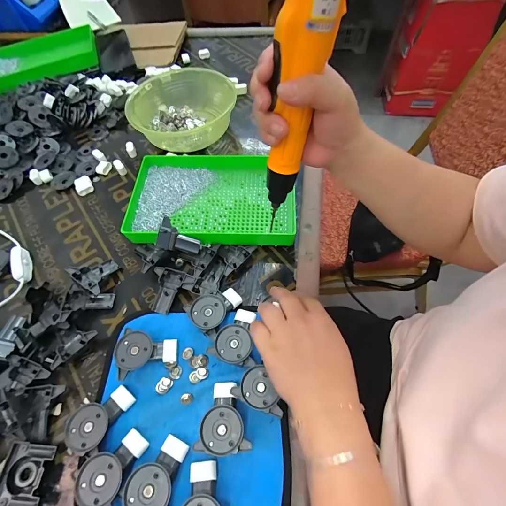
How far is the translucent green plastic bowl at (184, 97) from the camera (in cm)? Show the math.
Endpoints: (124, 107), (234, 107)
Real span ≈ 21.1 cm
Span in pixels = 234 − 124 = 110 px
Focal length ≈ 290 px
Distance = focal length × real span / span in pixels = 290 × 21.1 / 110 = 55.6 cm
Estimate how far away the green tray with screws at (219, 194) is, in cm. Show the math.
Endpoints: (129, 200), (296, 202)
Real span ≈ 25.7 cm
Span in pixels = √((296 − 129)² + (202 − 200)²) = 167 px
Distance = focal length × real span / span in pixels = 290 × 25.7 / 167 = 44.6 cm
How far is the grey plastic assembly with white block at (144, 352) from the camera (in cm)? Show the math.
Endpoints: (113, 354), (177, 354)
Real span ≈ 7.5 cm
Span in pixels = 177 − 113 = 64 px
Distance = focal length × real span / span in pixels = 290 × 7.5 / 64 = 34.0 cm
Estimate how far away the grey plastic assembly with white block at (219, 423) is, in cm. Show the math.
Endpoints: (222, 382), (222, 456)
Real span ≈ 7.7 cm
Span in pixels = 456 − 382 = 74 px
Distance = focal length × real span / span in pixels = 290 × 7.7 / 74 = 30.2 cm
